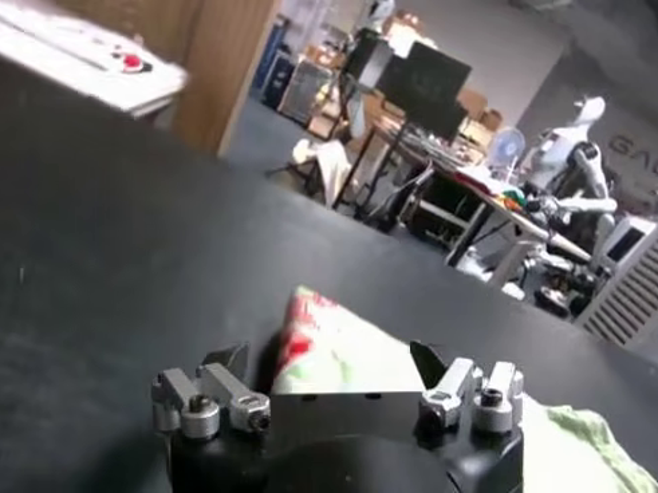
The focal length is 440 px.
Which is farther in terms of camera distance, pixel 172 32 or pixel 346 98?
pixel 346 98

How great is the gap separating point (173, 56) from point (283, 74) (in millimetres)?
5458

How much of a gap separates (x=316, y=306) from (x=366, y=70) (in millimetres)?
2864

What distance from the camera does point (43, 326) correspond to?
210 mm

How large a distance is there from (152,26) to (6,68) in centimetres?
84.7

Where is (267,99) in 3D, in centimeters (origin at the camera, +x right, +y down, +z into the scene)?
(-91.0, -215.0, 644.0)

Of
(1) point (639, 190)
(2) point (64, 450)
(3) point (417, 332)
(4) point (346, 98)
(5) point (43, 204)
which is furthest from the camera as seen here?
(1) point (639, 190)

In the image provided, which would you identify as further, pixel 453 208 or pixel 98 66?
pixel 453 208

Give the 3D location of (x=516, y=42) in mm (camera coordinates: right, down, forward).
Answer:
(2879, -3134, 6828)

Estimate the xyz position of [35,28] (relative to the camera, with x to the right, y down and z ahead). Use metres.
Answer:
(-0.455, -0.337, 0.662)

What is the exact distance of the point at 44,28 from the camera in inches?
26.77

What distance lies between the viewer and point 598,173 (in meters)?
2.58

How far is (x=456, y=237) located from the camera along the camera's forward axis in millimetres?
4106

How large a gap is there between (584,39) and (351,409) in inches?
323.20

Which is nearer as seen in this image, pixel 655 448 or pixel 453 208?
pixel 655 448

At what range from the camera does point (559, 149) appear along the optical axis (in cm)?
271.3

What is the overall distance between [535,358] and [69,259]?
48.5 centimetres

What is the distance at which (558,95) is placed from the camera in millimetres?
6994

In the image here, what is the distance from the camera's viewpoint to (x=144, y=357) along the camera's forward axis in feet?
0.74

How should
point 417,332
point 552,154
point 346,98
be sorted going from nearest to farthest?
point 417,332, point 552,154, point 346,98

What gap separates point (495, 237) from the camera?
12.149 feet

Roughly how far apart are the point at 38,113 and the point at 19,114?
0.03 m

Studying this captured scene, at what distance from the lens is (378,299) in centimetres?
44.1
